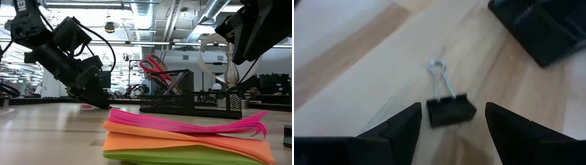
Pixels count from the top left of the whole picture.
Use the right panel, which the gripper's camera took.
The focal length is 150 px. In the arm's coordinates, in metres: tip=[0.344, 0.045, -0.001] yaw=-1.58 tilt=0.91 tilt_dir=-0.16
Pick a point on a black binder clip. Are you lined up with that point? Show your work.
Black binder clip: at (449, 110)
Going straight down, the gripper lands at: (454, 110)
Offset right in the image ≈ -0.003 m
Offset up in the image ≈ 0.000 m
Image right, in the arm's axes = (cos(yaw), sin(yaw)) = (cos(-1.58), sin(-1.58)) = (-0.009, -1.000)
Image up, in the arm's axes = (-sin(yaw), cos(yaw)) = (1.000, -0.009)
Move = offset right × image right + offset up × image up = -0.003 × (-0.009, -1.000) + 0.000 × (1.000, -0.009) = (0.000, 0.003) m
Goal = tip + move = (0.344, 0.045) + (0.000, 0.003) = (0.344, 0.048) m
Length of the move = √(0.000² + 0.003²) = 0.003 m
Lined up (within 0.02 m)? 0.003 < 0.02, so yes
